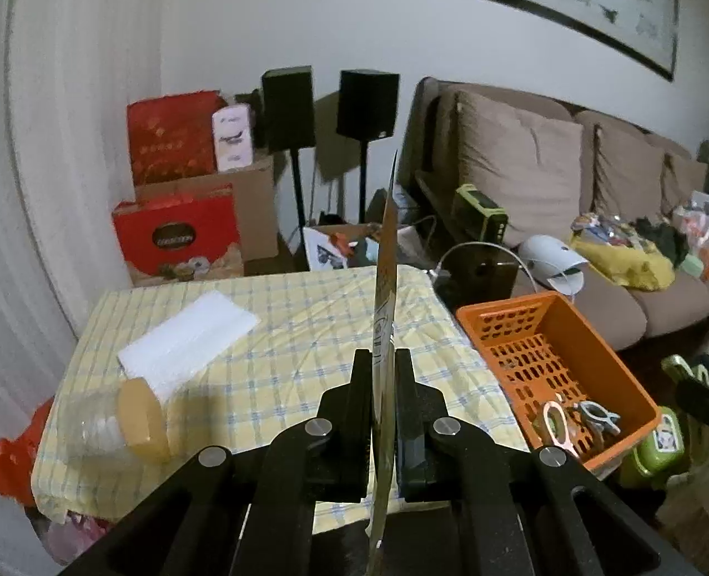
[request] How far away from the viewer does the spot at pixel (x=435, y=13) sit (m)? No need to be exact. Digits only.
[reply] 0.91
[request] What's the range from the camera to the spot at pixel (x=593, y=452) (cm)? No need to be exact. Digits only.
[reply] 38
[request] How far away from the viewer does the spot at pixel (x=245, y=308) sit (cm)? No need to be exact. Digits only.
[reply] 50
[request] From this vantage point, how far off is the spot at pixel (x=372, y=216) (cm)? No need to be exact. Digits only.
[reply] 134
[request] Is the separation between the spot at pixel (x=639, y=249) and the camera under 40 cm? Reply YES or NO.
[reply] NO
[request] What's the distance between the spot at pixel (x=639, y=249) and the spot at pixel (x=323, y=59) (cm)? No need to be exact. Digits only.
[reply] 128
